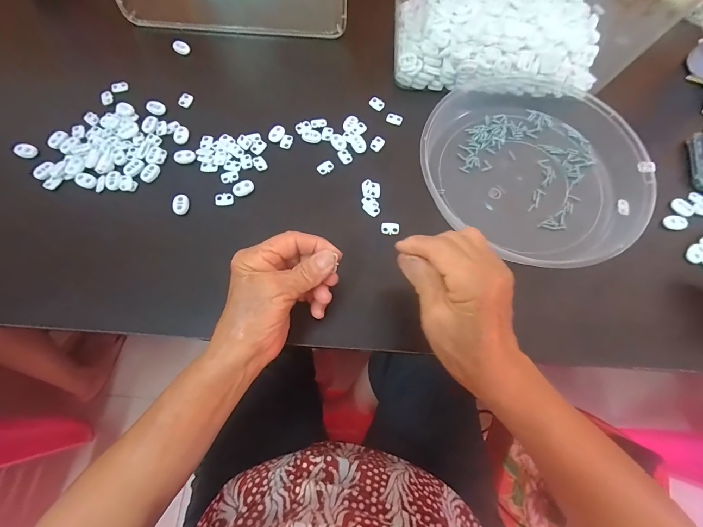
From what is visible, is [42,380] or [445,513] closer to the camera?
[445,513]

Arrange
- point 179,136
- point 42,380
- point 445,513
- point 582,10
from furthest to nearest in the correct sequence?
point 42,380 → point 582,10 → point 179,136 → point 445,513

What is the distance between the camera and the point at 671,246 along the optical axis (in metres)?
0.355

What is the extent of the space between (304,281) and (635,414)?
1.246m

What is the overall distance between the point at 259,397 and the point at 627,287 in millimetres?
478

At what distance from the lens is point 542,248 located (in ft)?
1.127

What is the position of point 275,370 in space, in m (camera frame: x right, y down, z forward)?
(-0.115, 0.163, 0.503)

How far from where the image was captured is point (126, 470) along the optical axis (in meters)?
0.250

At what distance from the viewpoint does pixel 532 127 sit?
0.403 m

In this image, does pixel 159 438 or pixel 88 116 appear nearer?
pixel 159 438

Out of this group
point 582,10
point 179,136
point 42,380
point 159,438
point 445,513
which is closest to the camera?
point 159,438

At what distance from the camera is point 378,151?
39.0 centimetres

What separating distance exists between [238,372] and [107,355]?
97.1cm

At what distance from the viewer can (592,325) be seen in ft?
1.095

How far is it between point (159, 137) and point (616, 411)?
1379 millimetres

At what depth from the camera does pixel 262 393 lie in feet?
1.608

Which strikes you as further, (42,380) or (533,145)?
(42,380)

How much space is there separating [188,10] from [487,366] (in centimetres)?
66.6

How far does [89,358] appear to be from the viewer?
0.936 metres

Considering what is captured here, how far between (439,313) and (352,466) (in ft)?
0.717

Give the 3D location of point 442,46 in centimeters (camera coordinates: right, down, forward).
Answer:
(10.7, -25.6, 39.0)

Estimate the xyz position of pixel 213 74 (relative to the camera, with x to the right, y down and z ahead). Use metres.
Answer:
(-0.197, -0.271, 0.474)

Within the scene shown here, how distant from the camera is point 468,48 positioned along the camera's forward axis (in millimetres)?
383
